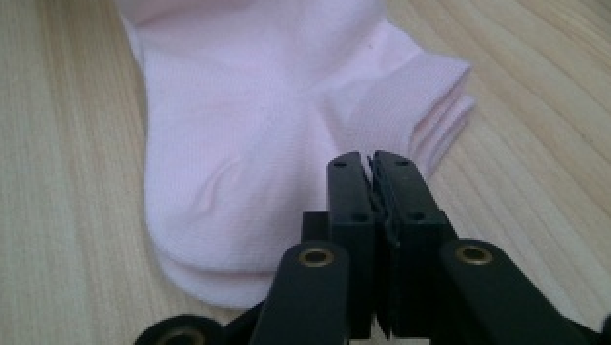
What's the distance to the cuff at (426, 104) from the camera position? Use inches. Answer in JSON.
Answer: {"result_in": 4.4}
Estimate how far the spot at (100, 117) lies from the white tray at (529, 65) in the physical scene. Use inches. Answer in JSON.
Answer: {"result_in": null}
